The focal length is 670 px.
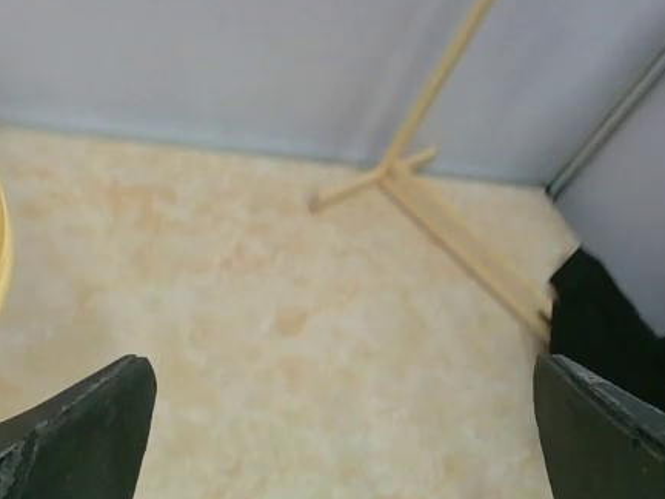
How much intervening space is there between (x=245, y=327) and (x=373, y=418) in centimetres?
15.0

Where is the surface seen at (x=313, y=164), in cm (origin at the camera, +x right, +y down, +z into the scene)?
(-2.5, -11.0, 87.0)

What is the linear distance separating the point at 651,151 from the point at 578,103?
131 millimetres

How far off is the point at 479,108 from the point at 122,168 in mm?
504

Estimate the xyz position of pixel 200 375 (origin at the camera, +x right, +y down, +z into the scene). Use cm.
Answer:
(-11.5, 11.1, 58.2)

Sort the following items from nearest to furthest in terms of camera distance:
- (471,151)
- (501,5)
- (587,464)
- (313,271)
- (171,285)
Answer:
(587,464)
(171,285)
(313,271)
(501,5)
(471,151)

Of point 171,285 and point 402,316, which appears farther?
point 402,316

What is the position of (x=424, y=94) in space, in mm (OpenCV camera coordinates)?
(110, -185, 804)

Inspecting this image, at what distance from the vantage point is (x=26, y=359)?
1.727 ft

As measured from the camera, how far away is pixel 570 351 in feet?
2.474

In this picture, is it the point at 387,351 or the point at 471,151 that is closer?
the point at 387,351

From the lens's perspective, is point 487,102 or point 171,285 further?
point 487,102

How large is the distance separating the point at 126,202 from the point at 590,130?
0.743 m

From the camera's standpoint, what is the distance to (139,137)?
30.25 inches

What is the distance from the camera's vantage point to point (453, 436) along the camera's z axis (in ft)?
2.141

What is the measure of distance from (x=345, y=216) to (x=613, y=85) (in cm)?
49.3

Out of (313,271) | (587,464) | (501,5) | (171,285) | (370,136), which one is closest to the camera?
(587,464)

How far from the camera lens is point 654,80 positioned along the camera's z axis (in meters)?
0.988

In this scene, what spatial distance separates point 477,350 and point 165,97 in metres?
0.456

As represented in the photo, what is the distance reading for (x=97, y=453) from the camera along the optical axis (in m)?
0.113

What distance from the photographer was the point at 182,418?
546mm

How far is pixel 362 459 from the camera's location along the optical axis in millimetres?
590

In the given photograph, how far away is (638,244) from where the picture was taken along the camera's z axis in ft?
3.294
